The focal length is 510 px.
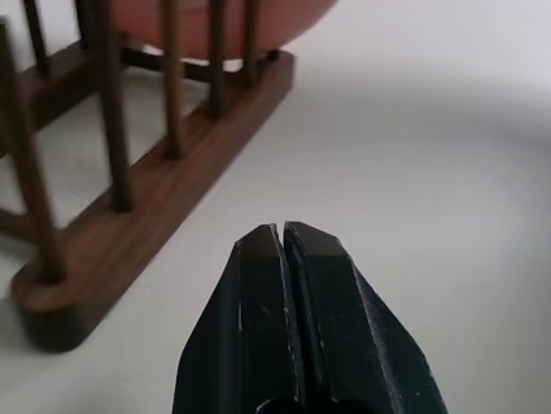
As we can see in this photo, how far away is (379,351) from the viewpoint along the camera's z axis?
66mm

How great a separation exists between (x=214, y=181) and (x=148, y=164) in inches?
1.39

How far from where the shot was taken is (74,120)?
25.9 centimetres

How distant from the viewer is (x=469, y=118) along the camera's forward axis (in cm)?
29.3

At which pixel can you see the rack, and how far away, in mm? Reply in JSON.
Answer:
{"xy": [118, 235], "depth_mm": 174}

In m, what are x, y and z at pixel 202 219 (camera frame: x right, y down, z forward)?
(-0.030, 0.005, 0.211)

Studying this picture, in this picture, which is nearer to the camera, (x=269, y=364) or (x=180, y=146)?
(x=269, y=364)

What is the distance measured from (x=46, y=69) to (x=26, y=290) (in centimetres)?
14.9

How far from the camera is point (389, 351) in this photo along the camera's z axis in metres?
0.068

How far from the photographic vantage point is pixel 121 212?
18.2cm

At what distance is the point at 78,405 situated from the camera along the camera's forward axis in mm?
143

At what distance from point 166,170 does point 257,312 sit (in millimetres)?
142

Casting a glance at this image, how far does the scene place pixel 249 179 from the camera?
235 millimetres

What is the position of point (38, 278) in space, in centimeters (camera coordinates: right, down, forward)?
(-7.5, 2.3, 15.6)

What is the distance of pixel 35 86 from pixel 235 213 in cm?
12.7

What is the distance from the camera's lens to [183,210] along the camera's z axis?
0.207 m

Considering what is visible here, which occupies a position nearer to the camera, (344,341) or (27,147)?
(344,341)

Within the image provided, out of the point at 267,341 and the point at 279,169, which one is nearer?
the point at 267,341
